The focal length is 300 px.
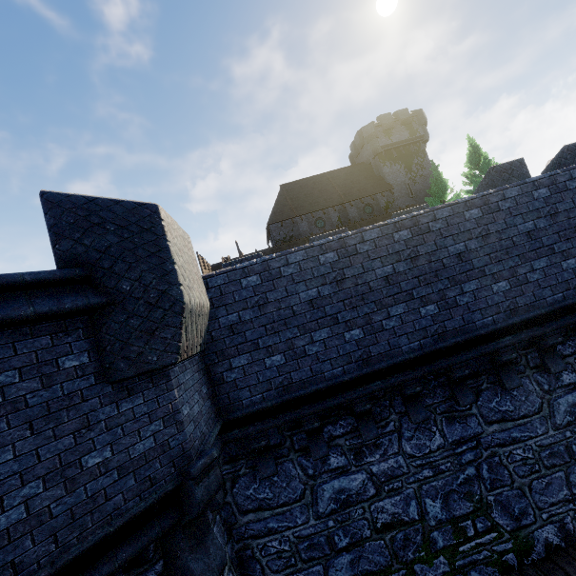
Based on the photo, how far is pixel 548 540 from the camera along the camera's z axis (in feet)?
19.5

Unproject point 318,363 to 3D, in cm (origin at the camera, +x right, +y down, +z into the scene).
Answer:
(55, 135, 552)

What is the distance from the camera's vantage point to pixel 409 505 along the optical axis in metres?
5.86

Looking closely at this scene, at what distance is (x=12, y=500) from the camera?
2.52 metres

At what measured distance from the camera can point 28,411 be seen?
2.72m

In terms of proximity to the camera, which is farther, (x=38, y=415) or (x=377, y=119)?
(x=377, y=119)

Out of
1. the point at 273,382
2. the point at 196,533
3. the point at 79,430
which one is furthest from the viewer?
the point at 273,382

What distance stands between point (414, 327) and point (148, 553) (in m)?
5.04

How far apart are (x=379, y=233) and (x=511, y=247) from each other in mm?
2626

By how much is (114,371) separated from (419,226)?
5.52m

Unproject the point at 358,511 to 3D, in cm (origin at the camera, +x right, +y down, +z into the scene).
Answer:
(132, 417, 579)

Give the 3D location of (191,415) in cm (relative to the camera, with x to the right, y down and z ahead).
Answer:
(-127, 167, 403)

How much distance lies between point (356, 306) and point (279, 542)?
4.54 m

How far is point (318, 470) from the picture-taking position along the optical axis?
229 inches

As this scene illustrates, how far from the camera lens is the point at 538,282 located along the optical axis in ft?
19.4

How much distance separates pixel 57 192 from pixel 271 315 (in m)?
3.52

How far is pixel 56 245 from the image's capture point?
3.31 m

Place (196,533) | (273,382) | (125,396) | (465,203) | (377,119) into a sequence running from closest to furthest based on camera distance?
(125,396)
(196,533)
(273,382)
(465,203)
(377,119)

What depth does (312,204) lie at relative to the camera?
3534 cm

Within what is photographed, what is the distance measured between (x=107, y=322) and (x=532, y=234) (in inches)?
292

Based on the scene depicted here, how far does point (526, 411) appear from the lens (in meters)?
6.16

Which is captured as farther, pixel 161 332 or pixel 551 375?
pixel 551 375

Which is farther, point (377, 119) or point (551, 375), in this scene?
point (377, 119)
